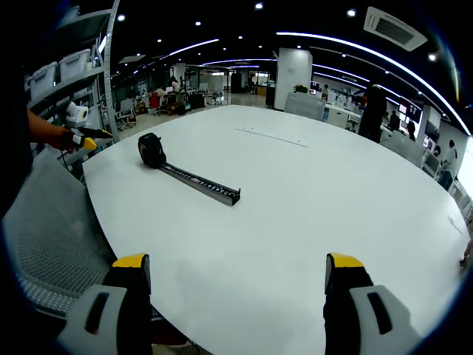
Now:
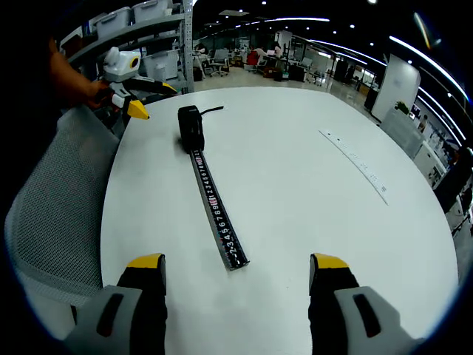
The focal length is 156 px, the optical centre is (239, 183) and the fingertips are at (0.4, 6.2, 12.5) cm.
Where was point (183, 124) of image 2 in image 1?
[144, 149]
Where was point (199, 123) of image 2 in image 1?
[159, 144]
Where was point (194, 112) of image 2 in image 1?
[152, 137]
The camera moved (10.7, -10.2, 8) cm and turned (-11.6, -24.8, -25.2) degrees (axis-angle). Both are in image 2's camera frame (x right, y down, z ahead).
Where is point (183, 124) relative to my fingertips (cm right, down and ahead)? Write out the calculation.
Same point in image 1: (144, 149)
Lens distortion: too large to triangulate
Estimated depth ≈ 27.5 cm
Right of the camera ≈ -10.8 cm
Down from the camera ≈ -11.3 cm
From the fingertips = (right, down, depth) - fingertips = (-10.8, -11.3, 27.5) - (0.4, 6.2, 12.5) = (-11.2, -17.5, 15.0) cm
Would closing now pinch that exact spot? no
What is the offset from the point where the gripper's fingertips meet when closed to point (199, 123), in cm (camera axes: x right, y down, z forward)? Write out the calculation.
Same point in image 1: (159, 144)
Lens distortion: too large to triangulate
Estimated depth ≈ 28.4 cm
Right of the camera ≈ -7.7 cm
Down from the camera ≈ -11.8 cm
From the fingertips = (right, down, depth) - fingertips = (-7.7, -11.8, 28.4) - (0.4, 6.2, 12.5) = (-8.1, -18.0, 15.9) cm
Would closing now pinch that exact spot? no
